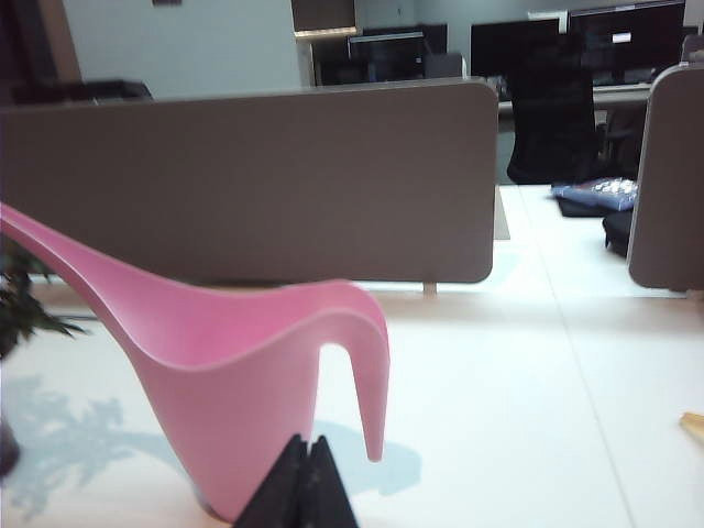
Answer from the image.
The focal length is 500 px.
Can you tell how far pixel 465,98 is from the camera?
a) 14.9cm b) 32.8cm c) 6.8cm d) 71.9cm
d

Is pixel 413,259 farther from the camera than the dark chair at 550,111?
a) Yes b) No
b

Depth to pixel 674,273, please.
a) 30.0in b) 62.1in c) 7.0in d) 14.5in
a

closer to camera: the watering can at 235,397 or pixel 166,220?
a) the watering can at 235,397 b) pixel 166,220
a

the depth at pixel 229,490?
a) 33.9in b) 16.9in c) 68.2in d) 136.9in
b

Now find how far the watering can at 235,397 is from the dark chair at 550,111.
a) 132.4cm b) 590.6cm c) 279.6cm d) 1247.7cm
c

